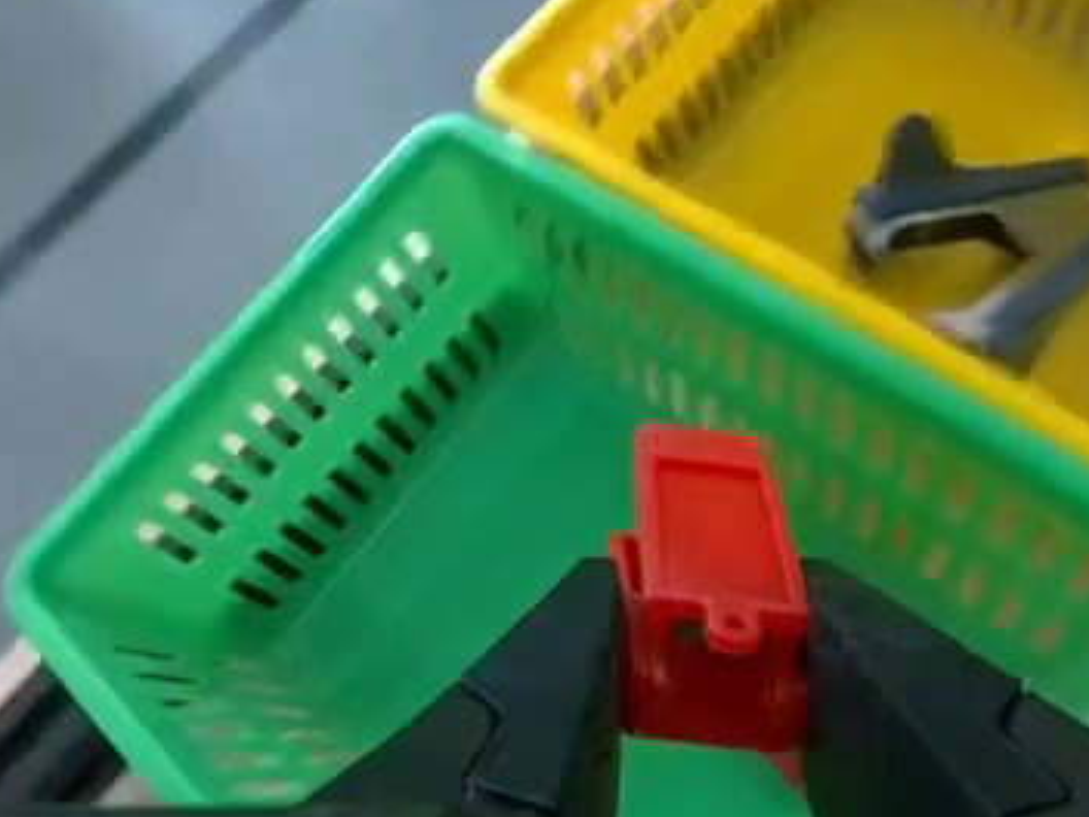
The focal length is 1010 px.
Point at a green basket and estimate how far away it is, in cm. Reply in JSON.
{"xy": [332, 475], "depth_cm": 20.2}
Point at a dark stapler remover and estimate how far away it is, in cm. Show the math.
Position in the image: (991, 221)
Opposite edges: (885, 141), (1080, 298)
Size in pixels = sqrt((1080 - 885)^2 + (298 - 141)^2) = 250 px
True size ≈ 4.5 cm
Depth = focal length * true size / size in pixels = 1010 * 4.5 / 250 = 18.2 cm
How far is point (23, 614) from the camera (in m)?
0.157
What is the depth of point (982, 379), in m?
0.139
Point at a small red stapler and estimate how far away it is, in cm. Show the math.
Position in the image: (706, 583)
Opposite edges: (623, 591), (809, 591)
Size in pixels = 809 - 623 = 186 px
True size ≈ 1.8 cm
Depth = focal length * true size / size in pixels = 1010 * 1.8 / 186 = 9.8 cm
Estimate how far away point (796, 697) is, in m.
0.096
